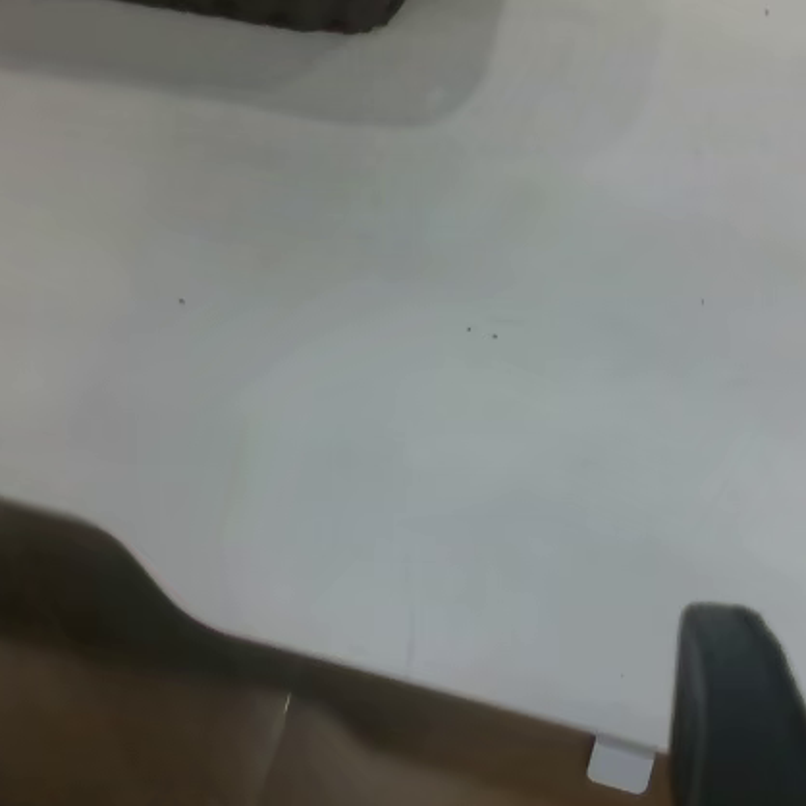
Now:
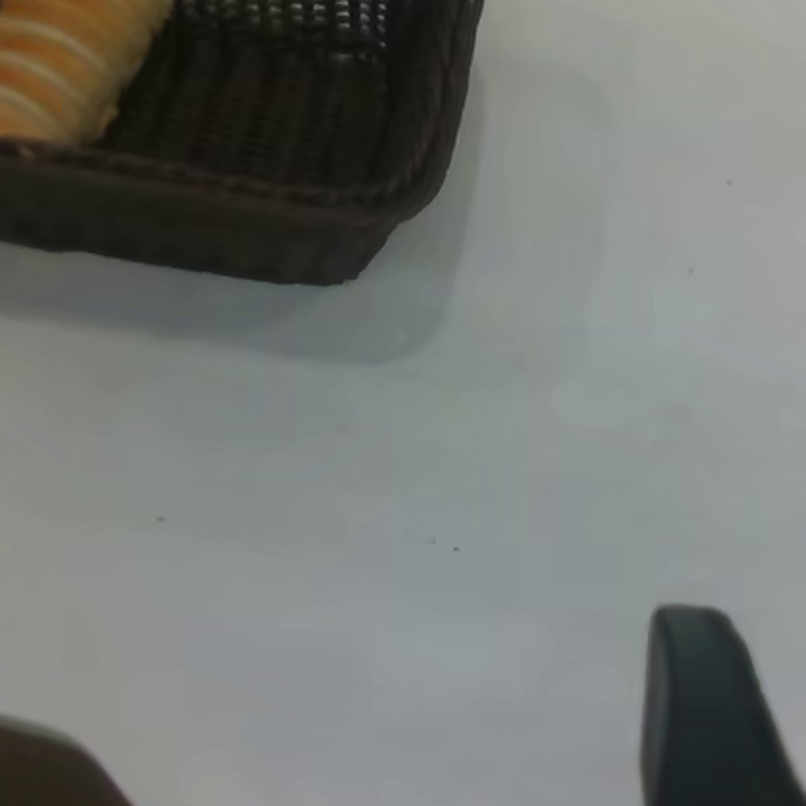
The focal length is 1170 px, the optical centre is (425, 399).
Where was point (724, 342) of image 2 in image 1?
[800, 101]
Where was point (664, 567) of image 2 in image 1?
[715, 357]
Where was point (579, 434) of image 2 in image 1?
[630, 209]
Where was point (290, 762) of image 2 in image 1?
[318, 553]
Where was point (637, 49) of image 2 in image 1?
out of view
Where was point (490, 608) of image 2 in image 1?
[527, 399]
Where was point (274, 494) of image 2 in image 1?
[299, 274]
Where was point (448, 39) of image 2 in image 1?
out of view
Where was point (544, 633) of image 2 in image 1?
[583, 426]
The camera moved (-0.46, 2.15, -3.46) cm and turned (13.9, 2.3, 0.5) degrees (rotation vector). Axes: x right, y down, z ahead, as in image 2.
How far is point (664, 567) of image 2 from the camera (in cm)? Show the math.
Same point in image 1: (715, 357)
Lens distortion: small
With the camera's turn undone = (715, 357) rotated by (-13.9, -2.3, -0.5) degrees = (672, 641)
Disparity in y = 641 - 567 = 74 px
Pixels from centre = 641 - 399 = 242 px
Depth = (focal length * move down - pixels from centre * move ahead) / disparity = (1170 * 2.15 - 242 * (-3.46)) / 74 = (2515.5 - (-837.32)) / 74 = 3352.82 / 74 = 45.3 cm
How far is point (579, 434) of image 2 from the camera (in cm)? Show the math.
Same point in image 1: (630, 209)
Lens distortion: small
With the camera's turn undone = (630, 209) rotated by (-13.9, -2.3, -0.5) degrees = (580, 493)
Disparity in y = 493 - 434 = 59 px
Pixels from centre = 493 - 399 = 94 px
Depth = (focal length * move down - pixels from centre * move ahead) / disparity = (1170 * 2.15 - 94 * (-3.46)) / 59 = (2515.5 - (-325.24)) / 59 = 2840.74 / 59 = 48.1 cm
